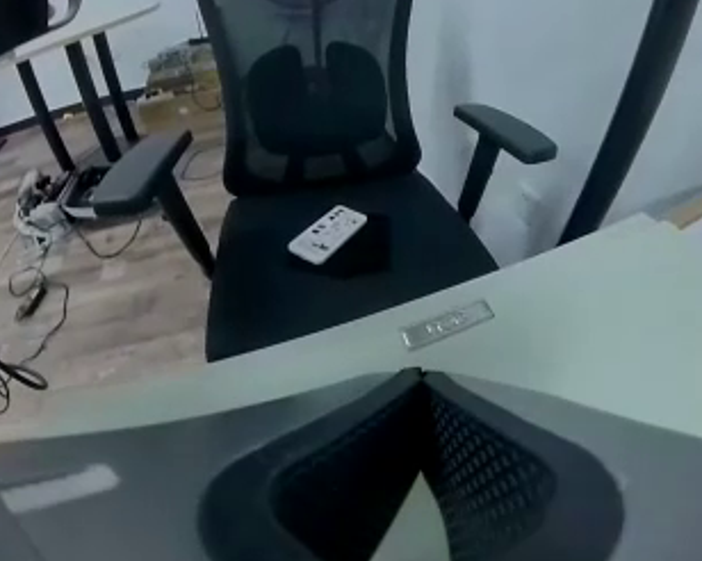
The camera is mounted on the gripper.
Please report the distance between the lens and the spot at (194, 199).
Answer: 148.7 cm
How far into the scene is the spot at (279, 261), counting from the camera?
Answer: 63.7 cm
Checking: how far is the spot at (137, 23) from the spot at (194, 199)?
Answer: 141.5 cm
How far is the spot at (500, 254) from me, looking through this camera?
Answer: 97.0 cm
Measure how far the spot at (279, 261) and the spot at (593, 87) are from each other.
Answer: 67.0 cm
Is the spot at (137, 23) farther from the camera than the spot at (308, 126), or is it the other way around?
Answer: The spot at (137, 23)
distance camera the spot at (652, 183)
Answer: 42.4 cm
